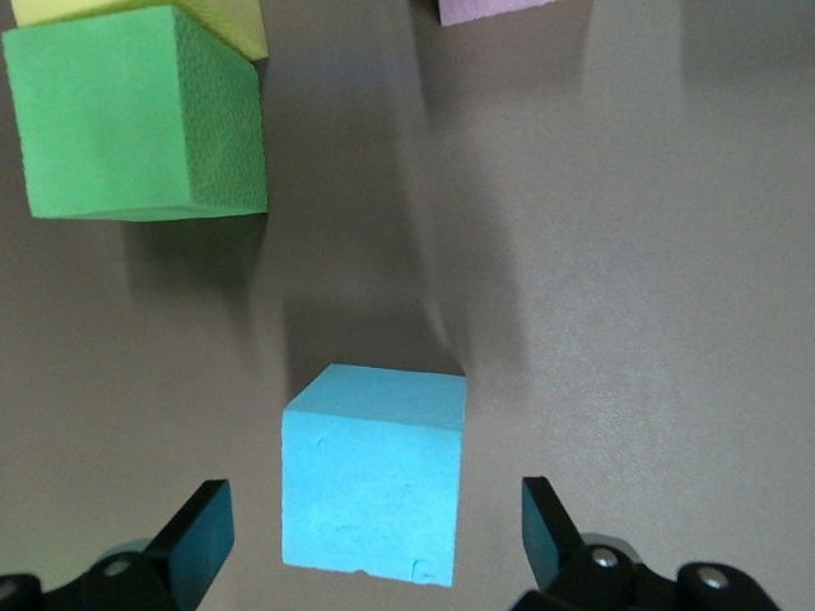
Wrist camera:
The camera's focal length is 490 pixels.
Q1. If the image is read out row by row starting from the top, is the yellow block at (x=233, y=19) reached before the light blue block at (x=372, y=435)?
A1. yes

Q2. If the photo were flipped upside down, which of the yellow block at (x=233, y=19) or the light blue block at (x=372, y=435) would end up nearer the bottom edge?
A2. the yellow block

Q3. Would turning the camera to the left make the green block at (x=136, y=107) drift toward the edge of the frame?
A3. no

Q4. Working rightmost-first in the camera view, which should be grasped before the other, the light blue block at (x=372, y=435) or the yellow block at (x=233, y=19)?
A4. the light blue block

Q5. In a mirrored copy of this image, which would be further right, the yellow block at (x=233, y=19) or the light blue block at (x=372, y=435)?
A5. the yellow block

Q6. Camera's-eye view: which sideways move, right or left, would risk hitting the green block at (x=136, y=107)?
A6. left

